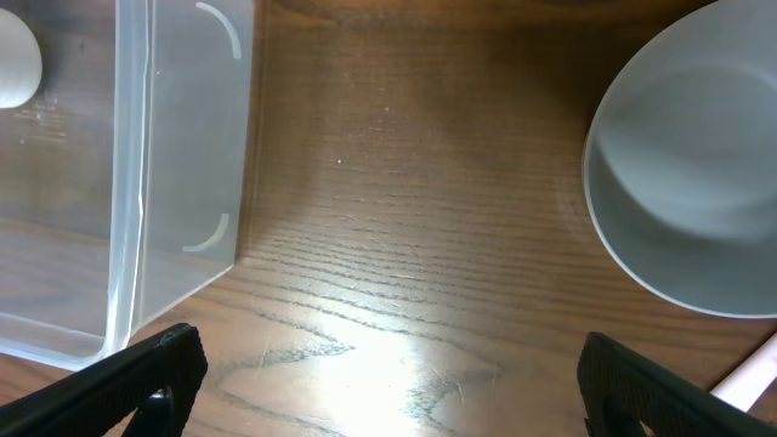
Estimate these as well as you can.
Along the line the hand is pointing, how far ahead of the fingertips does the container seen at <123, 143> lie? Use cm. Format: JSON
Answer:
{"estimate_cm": 13.4}
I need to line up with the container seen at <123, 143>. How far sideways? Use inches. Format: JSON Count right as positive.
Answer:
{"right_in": -5.6}
